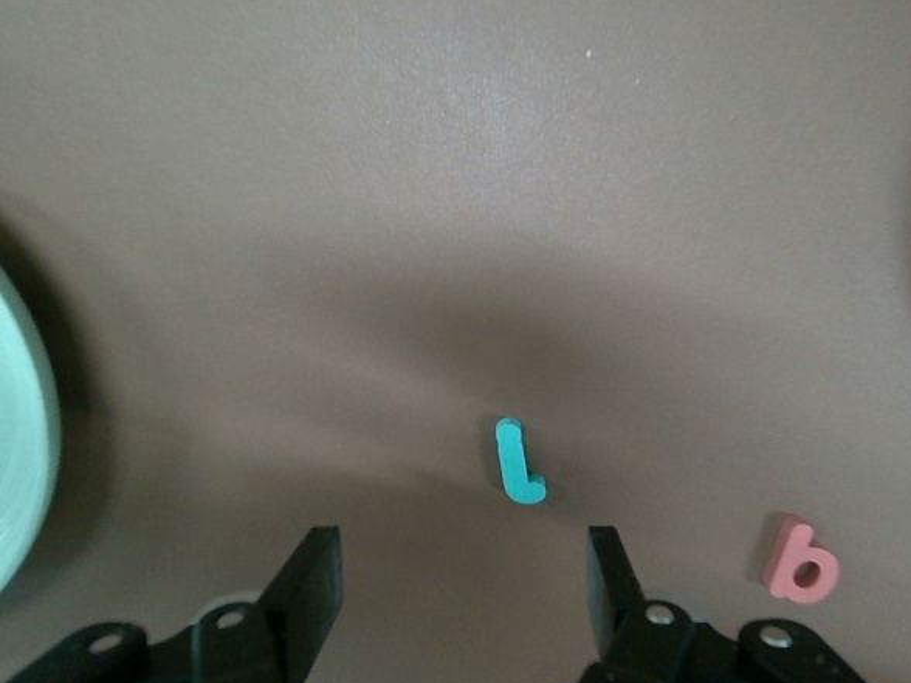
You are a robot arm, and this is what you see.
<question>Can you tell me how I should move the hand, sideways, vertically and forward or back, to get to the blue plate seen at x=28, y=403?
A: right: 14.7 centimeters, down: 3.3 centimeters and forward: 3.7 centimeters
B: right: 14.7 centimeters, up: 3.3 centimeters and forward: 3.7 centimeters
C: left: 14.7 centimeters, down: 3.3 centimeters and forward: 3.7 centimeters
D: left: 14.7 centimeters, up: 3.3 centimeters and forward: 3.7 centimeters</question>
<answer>D</answer>
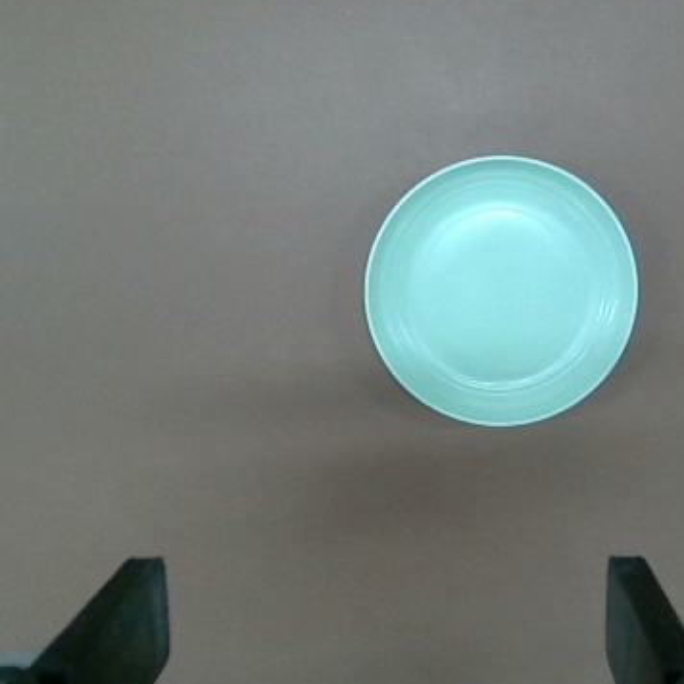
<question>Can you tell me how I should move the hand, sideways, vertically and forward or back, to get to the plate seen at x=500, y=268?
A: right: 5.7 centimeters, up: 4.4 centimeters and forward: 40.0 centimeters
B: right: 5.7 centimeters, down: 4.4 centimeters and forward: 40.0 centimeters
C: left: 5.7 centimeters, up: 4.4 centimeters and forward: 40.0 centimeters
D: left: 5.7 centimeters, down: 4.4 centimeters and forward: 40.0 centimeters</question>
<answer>A</answer>
